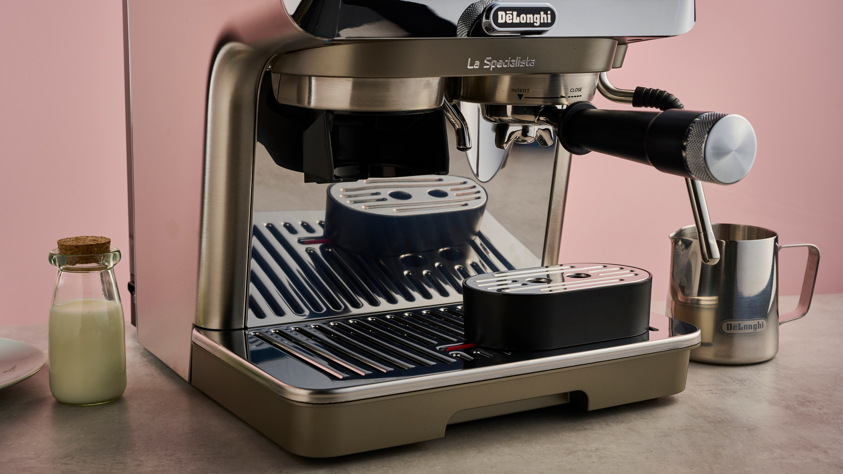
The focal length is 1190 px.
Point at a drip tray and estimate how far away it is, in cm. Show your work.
Location: (404, 355)
Edge pixels: (201, 346), (695, 342)
Apparent span = sqrt((695 - 201)^2 + (346 - 342)^2) = 494 px
True span: about 34.1 cm
Depth = focal length * true span / apparent span = 1190 * 34.1 / 494 = 82.1 cm
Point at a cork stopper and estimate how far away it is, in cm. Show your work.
Location: (84, 245)
Edge pixels: (58, 245), (110, 245)
Apparent span = 110 - 58 = 52 px
True span: about 3.6 cm
Depth = focal length * true span / apparent span = 1190 * 3.6 / 52 = 82.4 cm
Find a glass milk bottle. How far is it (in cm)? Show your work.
Location: (87, 323)
Edge pixels: (85, 237), (87, 404)
Apparent span = sqrt((87 - 85)^2 + (404 - 237)^2) = 167 px
True span: about 11.8 cm
Depth = focal length * true span / apparent span = 1190 * 11.8 / 167 = 84.1 cm
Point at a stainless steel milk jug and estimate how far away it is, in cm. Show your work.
Location: (734, 292)
Edge pixels: (714, 225), (754, 362)
Apparent span = sqrt((754 - 714)^2 + (362 - 225)^2) = 143 px
True span: about 11.5 cm
Depth = focal length * true span / apparent span = 1190 * 11.5 / 143 = 95.7 cm
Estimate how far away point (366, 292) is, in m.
0.942
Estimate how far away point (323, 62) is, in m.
0.772
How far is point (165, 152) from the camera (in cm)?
87.6
